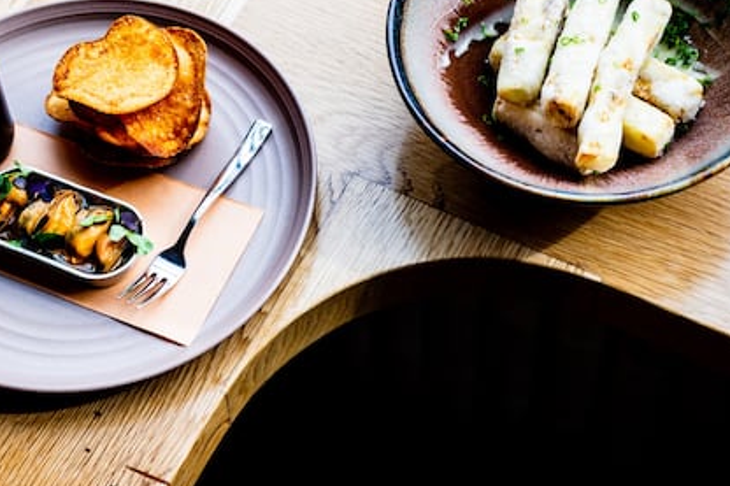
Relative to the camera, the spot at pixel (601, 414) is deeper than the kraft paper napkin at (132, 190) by 32.6 cm.
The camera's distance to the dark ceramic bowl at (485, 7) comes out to 97.6 cm.
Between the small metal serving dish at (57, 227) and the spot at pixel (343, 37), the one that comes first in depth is the small metal serving dish at (57, 227).
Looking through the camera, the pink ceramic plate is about 88.3 cm away.
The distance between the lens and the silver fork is 89.9 cm.
